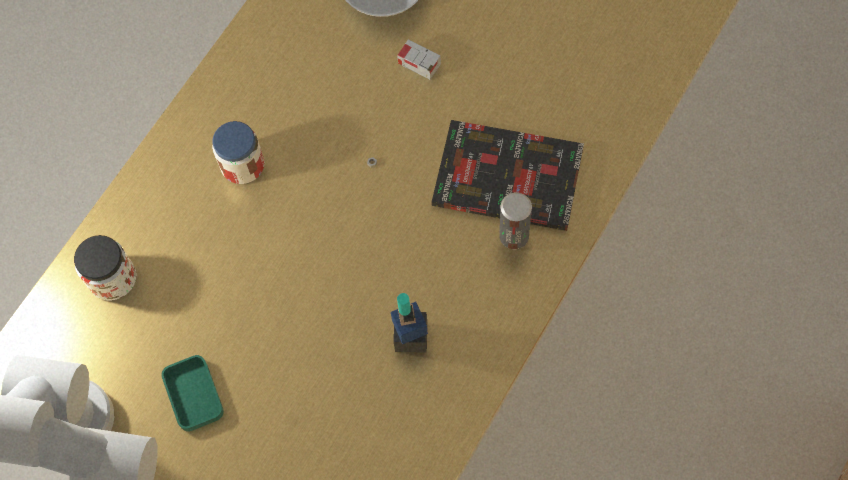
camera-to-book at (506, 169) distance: 7.9 feet
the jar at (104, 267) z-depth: 7.4 feet
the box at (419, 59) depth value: 8.1 feet
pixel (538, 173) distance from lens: 7.8 feet
